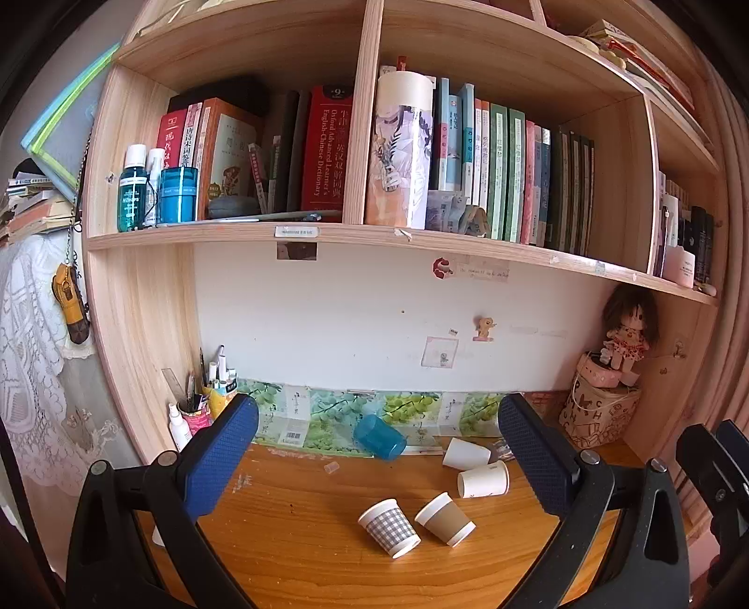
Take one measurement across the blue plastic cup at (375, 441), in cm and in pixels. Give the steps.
Physical span ~ 7.2 cm
Opposite edges: (368, 452), (389, 424)
Span in pixels = sqrt((389 - 368)**2 + (452 - 424)**2) = 35 px
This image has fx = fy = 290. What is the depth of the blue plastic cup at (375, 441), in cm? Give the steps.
Distance = focal length * physical span / span in pixels = 290 * 7.2 / 35 = 59.7 cm
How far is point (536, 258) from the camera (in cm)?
24.7
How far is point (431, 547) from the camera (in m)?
0.343
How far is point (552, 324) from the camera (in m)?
0.588
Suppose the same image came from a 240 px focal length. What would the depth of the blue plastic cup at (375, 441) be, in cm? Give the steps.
Distance = focal length * physical span / span in pixels = 240 * 7.2 / 35 = 49.4 cm
